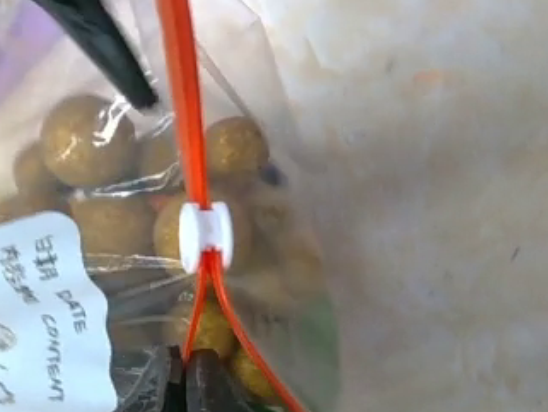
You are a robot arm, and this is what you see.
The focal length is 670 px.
Q1. What distance is the surface at (468, 282) from the camera at? [millimeters]
A1. approx. 316 mm

Q2. What distance is the surface at (402, 168) from the camera at? [millimeters]
A2. approx. 329 mm

Q3. What distance is the surface at (0, 305) from the camera at? [millimeters]
A3. approx. 178 mm

Q4. What distance is the surface at (499, 303) from the camera at? [millimeters]
A4. approx. 313 mm

